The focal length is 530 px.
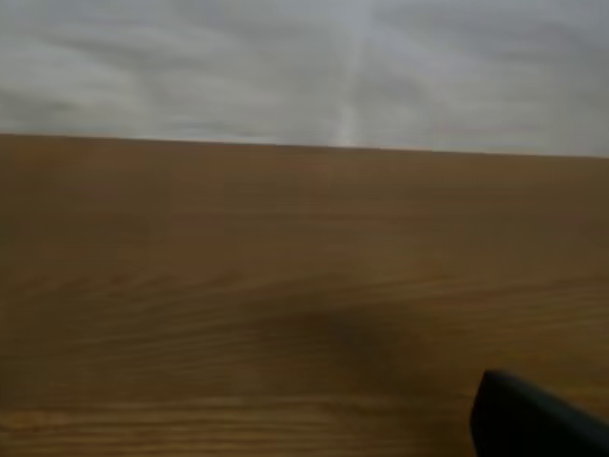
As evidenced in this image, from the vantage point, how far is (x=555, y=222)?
1.969 feet

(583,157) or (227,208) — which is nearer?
(227,208)

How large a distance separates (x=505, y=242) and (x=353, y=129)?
235mm

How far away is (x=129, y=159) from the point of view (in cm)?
55.9

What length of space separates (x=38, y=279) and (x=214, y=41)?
0.342 m

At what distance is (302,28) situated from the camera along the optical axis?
1.969 ft

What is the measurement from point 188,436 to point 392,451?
0.372 feet

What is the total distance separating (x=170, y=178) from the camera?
533 mm

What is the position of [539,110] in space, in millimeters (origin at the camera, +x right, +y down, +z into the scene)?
(301, -155, 743)

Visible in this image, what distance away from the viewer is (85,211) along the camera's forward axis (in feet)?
1.484

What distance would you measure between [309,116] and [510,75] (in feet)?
0.845

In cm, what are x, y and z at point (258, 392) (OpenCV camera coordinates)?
(-2.9, 9.9, 32.5)

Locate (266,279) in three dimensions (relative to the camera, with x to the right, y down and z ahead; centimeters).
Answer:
(-3.1, 4.0, 42.1)

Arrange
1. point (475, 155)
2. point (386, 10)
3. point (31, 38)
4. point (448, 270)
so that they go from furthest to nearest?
point (475, 155) > point (386, 10) > point (31, 38) > point (448, 270)

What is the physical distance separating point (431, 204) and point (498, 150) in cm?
22.8

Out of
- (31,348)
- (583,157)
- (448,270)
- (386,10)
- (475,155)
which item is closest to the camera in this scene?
(31,348)

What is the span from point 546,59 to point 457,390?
19.91 inches

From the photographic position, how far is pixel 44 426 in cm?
27.2

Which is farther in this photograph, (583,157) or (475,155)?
(583,157)

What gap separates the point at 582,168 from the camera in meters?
0.758

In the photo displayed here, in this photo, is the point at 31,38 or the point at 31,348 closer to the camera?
the point at 31,348

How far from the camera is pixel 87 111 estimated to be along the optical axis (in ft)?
1.910

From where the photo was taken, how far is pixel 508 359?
39.7 centimetres
